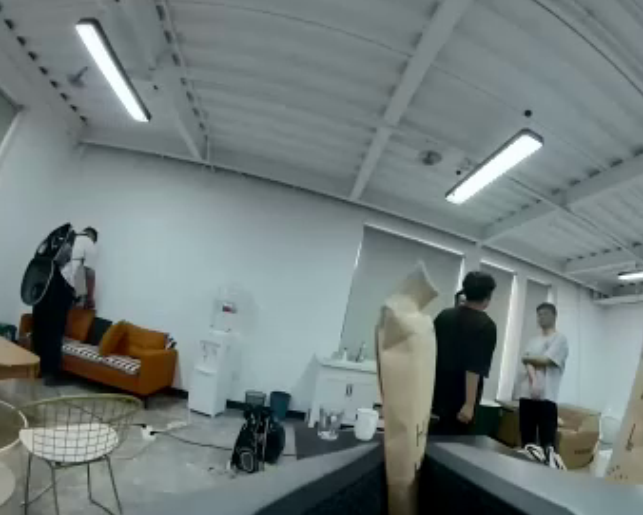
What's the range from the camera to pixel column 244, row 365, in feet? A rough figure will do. 11
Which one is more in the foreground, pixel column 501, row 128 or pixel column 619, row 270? pixel column 501, row 128
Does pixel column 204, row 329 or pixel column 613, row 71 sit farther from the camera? pixel column 204, row 329
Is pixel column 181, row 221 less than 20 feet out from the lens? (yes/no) yes
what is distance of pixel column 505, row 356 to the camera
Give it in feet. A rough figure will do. 12
